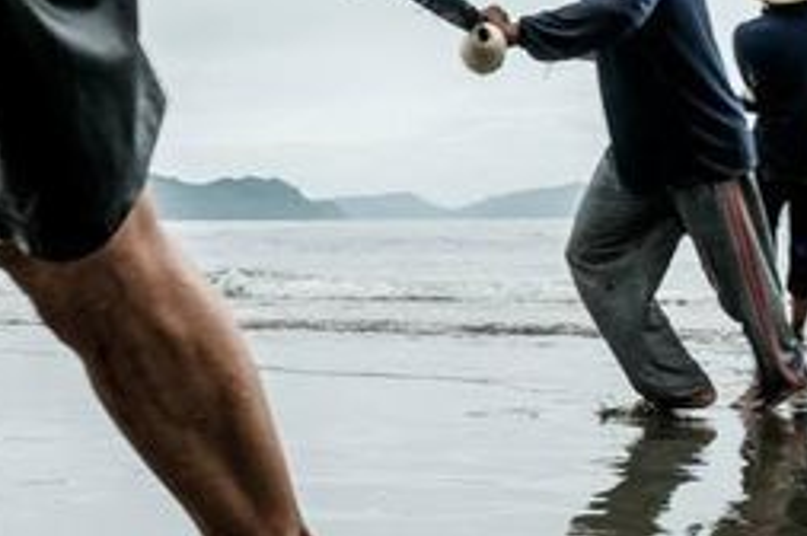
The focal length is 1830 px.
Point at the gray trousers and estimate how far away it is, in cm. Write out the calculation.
Position in the image: (642, 260)
Opposite edges: (585, 193), (799, 387)
Span in the image = √((799 - 585)² + (387 - 193)²) = 289 px
Real span ≈ 67.7 cm
Distance = focal length · real span / span in the image = 1830 · 67.7 / 289 = 428.7 cm
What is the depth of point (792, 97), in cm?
591.6
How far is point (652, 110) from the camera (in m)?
4.13
